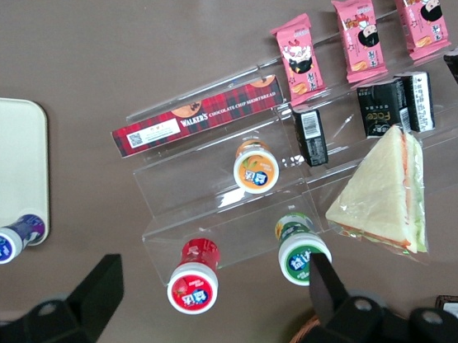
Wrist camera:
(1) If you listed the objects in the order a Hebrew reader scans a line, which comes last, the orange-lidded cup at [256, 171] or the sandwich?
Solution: the orange-lidded cup
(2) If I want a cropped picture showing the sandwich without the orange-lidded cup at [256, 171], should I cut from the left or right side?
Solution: left
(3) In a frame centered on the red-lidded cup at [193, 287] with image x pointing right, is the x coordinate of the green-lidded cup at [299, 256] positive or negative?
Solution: positive
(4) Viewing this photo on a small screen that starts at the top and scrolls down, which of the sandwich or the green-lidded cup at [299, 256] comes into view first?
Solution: the sandwich
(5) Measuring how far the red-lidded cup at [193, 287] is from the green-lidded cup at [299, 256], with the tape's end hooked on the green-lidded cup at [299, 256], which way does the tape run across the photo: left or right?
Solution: left
